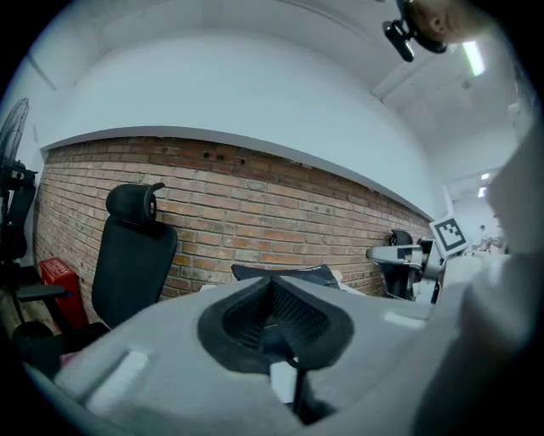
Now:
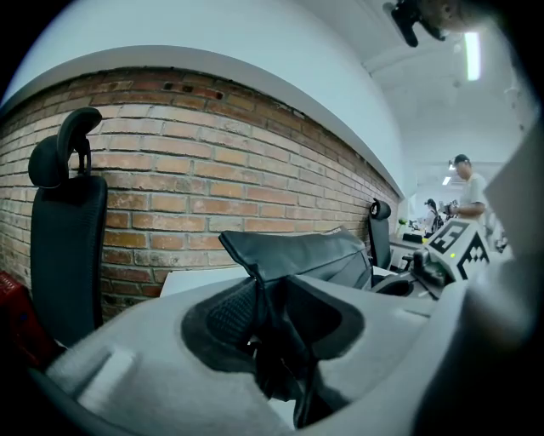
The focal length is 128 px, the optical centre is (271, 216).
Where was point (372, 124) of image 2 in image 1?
[383, 157]
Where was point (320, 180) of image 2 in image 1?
[328, 219]
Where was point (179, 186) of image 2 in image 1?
[216, 228]
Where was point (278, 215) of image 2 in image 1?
[287, 251]
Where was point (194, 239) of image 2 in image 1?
[223, 264]
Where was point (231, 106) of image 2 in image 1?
[252, 169]
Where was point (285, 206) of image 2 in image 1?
[294, 243]
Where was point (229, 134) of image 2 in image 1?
[250, 191]
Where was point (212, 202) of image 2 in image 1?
[238, 239]
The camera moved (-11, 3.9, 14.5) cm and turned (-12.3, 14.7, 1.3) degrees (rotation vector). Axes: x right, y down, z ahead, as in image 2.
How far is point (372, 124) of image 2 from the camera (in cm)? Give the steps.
Match in image 1: (383, 157)
Lens distortion: too large to triangulate
Depth by eye ≈ 68.6 cm
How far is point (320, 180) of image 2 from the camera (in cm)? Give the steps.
Match in image 1: (328, 219)
Lens distortion: small
Corrected for the turn = (328, 219) rotated by (12.3, -14.7, -1.3) degrees = (292, 191)
Disparity in x = 292 - 320 = -28 px
Pixels from centre = 292 - 271 = 21 px
Depth = (focal length × move right - pixels from centre × move ahead) / disparity = (128 × (-11) - 21 × 14.5) / (-28) = (-1408 - 304.5) / (-28) = -1712.5 / (-28) = 61.2 cm
